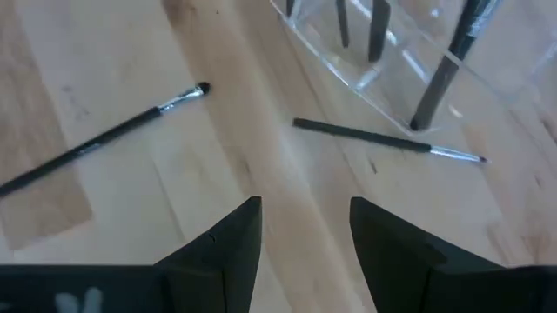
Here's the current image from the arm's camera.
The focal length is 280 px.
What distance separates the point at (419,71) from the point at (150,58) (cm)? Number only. 20.1
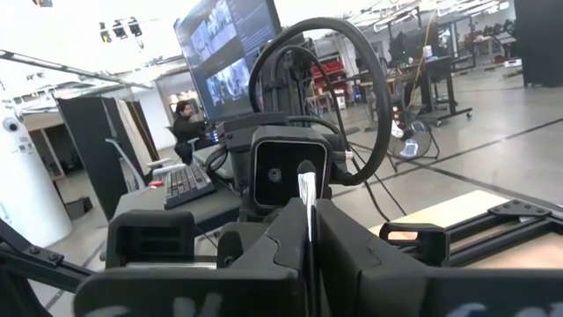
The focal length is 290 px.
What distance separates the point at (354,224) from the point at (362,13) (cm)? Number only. 513.2
